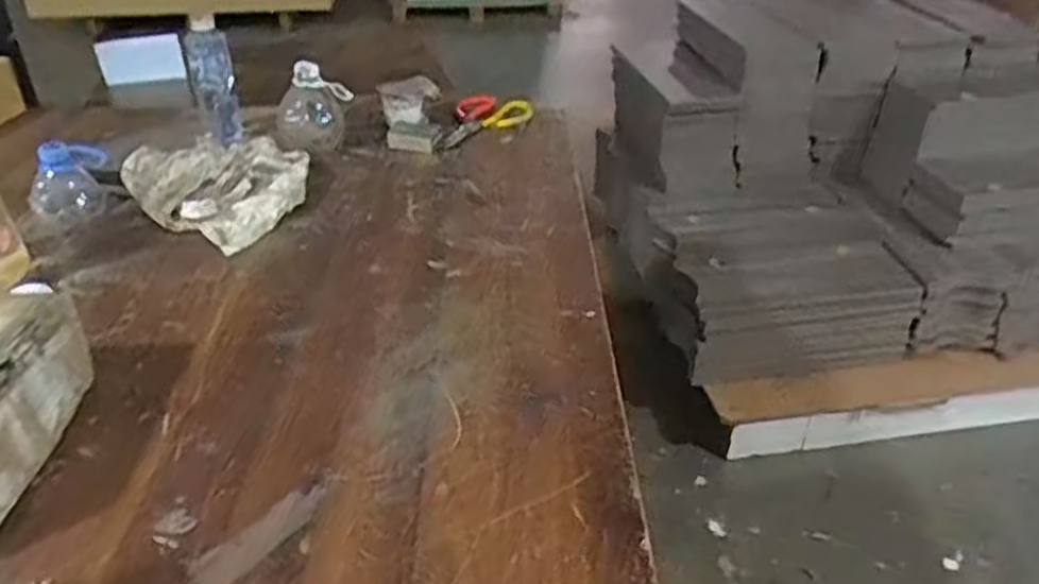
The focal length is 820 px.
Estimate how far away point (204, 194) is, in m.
1.02
